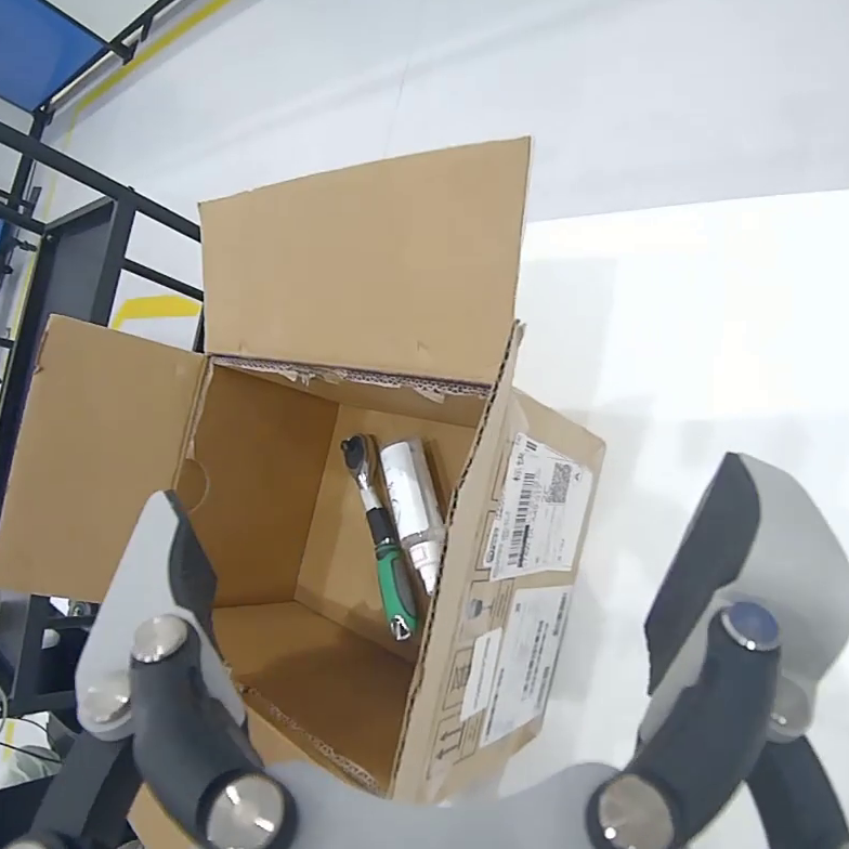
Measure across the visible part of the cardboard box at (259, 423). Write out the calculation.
Real size ≈ 43.2 cm
Opposite edges: (35, 373), (592, 498)
Apparent size = sqrt((592 - 35)^2 + (498 - 373)^2) = 571 px
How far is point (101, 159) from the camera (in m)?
2.660
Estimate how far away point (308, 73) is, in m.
1.788
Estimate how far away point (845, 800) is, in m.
0.287
